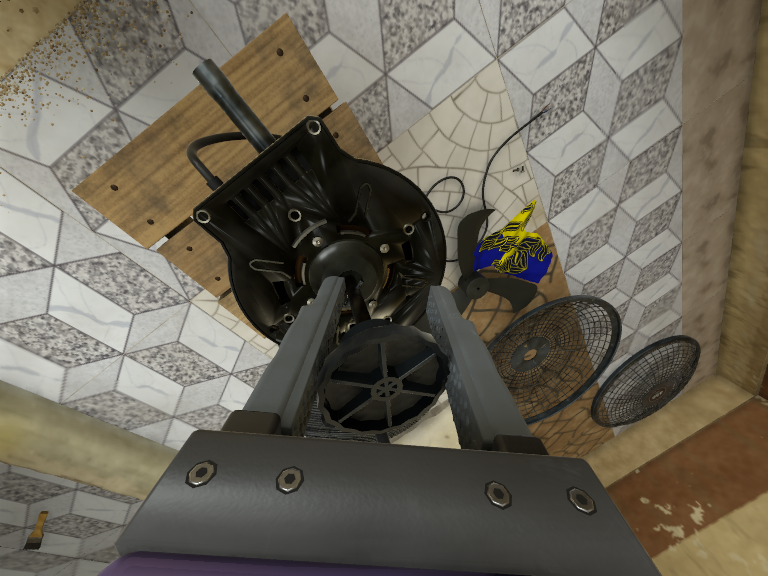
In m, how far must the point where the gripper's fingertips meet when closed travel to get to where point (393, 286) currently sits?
0.03

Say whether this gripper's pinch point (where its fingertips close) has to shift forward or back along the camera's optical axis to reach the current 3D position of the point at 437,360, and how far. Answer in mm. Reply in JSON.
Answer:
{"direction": "back", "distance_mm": 58}

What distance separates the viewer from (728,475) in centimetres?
127.4

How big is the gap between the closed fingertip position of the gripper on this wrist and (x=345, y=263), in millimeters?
30

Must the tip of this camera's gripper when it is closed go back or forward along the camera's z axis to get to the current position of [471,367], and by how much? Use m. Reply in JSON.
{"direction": "back", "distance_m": 0.068}

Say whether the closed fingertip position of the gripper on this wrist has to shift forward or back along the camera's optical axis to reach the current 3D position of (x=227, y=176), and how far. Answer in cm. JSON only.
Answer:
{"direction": "forward", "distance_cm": 12.1}

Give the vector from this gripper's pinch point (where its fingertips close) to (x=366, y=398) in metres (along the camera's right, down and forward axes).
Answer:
(-0.008, 0.037, -0.061)

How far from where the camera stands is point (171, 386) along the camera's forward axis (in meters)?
0.72

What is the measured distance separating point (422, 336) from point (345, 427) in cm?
4.7

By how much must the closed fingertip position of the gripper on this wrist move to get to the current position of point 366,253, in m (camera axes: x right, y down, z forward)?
(-0.012, -0.025, 0.008)

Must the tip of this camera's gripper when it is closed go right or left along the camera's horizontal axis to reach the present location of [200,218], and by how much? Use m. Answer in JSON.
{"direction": "left", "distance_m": 0.095}

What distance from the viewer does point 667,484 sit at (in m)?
1.35

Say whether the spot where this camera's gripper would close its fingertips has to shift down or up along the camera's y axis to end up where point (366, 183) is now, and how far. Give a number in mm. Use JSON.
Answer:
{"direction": "up", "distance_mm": 62}

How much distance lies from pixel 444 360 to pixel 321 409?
0.05 m

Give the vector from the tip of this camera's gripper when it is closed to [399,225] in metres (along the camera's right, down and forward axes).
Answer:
(0.008, -0.042, 0.010)

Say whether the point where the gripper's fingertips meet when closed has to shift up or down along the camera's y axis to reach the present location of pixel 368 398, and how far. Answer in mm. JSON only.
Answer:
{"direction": "down", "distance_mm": 37}

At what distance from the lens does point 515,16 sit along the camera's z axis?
1.759ft

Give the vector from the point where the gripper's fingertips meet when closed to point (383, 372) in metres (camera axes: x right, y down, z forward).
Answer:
(-0.002, 0.026, -0.067)

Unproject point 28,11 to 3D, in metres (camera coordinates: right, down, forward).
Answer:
(-0.478, -0.372, 0.391)

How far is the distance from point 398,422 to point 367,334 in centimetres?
4.8
